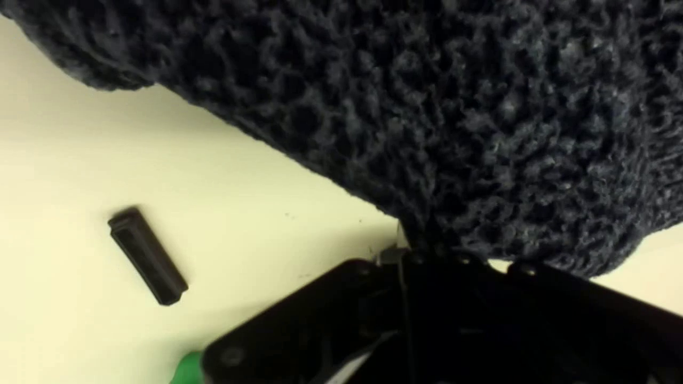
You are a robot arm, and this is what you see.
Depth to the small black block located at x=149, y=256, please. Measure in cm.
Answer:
approx. 25.7 centimetres
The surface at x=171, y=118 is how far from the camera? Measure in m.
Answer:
approx. 0.251 metres
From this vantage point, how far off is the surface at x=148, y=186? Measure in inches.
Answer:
approx. 10.2 inches
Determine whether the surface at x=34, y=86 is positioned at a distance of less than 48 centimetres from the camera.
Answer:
yes
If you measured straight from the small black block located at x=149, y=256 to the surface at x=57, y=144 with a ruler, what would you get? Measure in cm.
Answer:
approx. 8.7 centimetres
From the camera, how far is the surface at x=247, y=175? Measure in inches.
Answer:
approx. 10.9 inches
